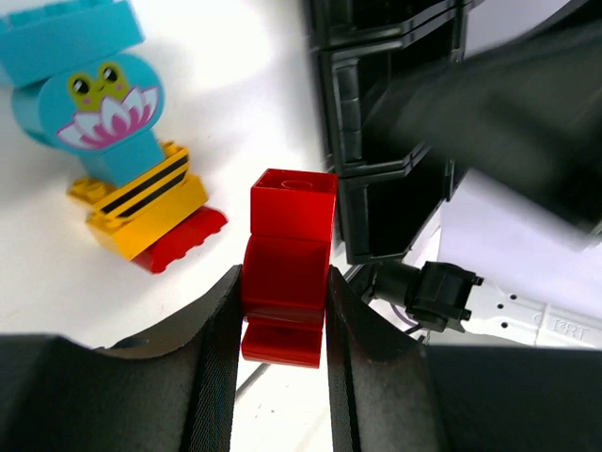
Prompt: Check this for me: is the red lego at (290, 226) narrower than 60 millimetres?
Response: Yes

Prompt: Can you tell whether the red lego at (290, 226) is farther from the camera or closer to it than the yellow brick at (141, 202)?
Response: Closer

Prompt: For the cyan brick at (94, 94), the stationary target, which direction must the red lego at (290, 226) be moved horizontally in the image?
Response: Left

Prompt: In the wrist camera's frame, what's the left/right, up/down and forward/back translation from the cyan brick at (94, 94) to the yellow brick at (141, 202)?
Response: Right 7 millimetres, then down 47 millimetres, then forward 34 millimetres

